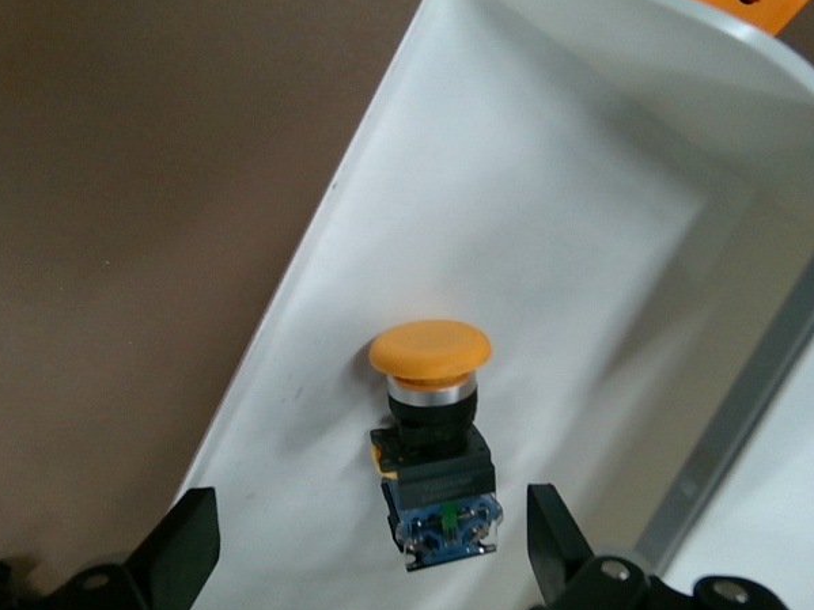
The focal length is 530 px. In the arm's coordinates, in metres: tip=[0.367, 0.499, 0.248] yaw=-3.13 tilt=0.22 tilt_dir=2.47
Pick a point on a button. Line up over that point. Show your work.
Button: pixel (431, 436)
Spot straight below the gripper: (361, 439)
Offset right in the image ≈ 0.020 m
Offset up in the image ≈ 0.015 m
Image right, in the arm's axes = (cos(yaw), sin(yaw)) = (cos(-3.13), sin(-3.13)) = (-1.000, -0.012)
Image up, in the arm's axes = (-sin(yaw), cos(yaw)) = (0.012, -1.000)
Move = offset right * image right + offset up * image up = 0.020 * (-1.000, -0.012) + 0.015 * (0.012, -1.000) = (-0.020, -0.015) m
Goal = tip + move = (0.367, 0.499) + (-0.020, -0.015) = (0.347, 0.484) m
Distance to move = sqrt((-0.020)^2 + (-0.015)^2) = 0.025 m
Lined up before moving (within 0.02 m)? 0.025 >= 0.02, so no
